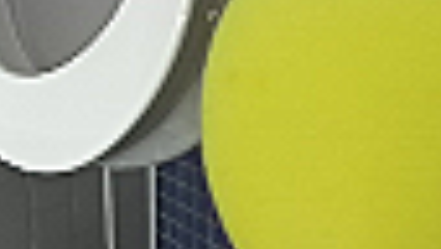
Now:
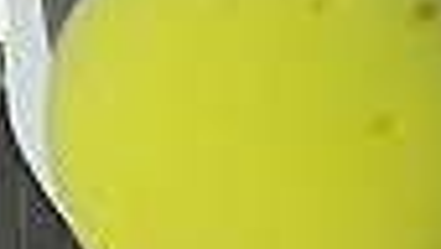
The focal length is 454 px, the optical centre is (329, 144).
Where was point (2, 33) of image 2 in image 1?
out of view
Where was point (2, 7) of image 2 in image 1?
out of view
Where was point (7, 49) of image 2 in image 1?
out of view
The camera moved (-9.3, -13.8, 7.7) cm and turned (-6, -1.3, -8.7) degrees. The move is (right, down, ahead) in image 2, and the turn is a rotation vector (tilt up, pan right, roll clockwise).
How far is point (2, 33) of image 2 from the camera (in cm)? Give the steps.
Same point in image 1: out of view, so can't triangulate
Depth by eye ≈ 37.3 cm
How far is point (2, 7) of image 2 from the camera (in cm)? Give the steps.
Same point in image 1: out of view, so can't triangulate
Depth by eye ≈ 36.7 cm
